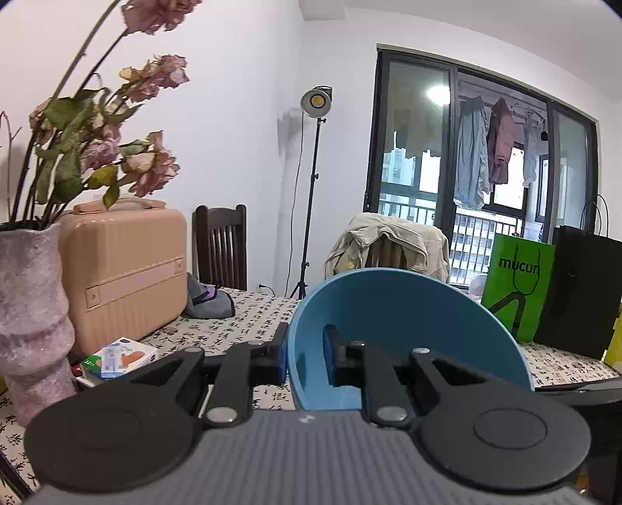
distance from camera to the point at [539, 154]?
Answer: 235.3 cm
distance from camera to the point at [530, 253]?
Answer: 61.2 cm
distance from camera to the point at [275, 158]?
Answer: 182.2 cm
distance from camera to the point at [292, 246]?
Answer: 204.0 cm
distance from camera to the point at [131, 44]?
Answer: 46.4 cm
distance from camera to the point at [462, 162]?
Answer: 255.7 cm
